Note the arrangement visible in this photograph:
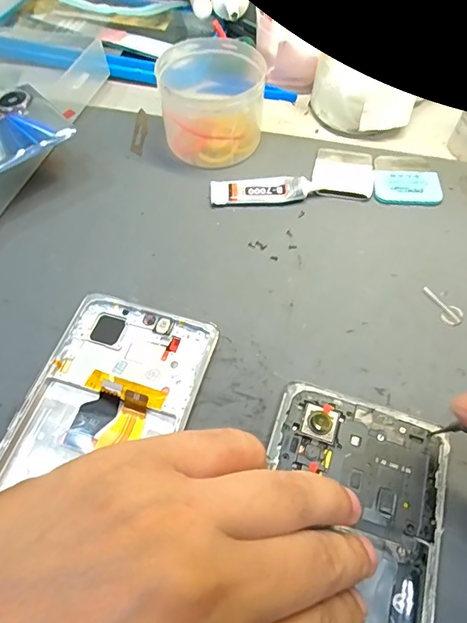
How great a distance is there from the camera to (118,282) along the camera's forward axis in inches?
9.35

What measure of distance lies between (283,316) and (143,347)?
7.1cm

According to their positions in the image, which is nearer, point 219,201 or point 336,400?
point 336,400

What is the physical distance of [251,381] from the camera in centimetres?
21.0

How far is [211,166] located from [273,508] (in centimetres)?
22.4

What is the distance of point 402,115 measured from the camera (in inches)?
11.65

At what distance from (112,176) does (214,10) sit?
0.17m

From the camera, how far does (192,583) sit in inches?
3.63

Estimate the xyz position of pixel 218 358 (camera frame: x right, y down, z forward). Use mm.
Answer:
(-7, 23, 215)

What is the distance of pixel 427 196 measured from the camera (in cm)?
27.0

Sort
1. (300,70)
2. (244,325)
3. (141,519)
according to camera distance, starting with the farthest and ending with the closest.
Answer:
(300,70), (244,325), (141,519)

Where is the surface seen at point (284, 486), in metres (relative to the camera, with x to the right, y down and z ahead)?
(0.014, 0.049, 0.125)

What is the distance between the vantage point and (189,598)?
9.1 centimetres

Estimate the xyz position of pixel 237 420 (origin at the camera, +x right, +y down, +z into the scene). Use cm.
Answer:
(0.2, 4.9, 20.0)

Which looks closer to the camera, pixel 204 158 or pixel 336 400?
pixel 336 400

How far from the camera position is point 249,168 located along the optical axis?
0.28 meters

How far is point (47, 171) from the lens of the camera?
0.28 meters

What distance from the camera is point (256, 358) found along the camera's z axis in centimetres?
21.6

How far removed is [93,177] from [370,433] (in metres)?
0.22

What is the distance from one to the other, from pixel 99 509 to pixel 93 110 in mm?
296

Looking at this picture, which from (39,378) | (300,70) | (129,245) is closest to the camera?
(39,378)

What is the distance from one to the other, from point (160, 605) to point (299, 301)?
0.538ft

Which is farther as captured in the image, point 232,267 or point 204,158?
point 204,158
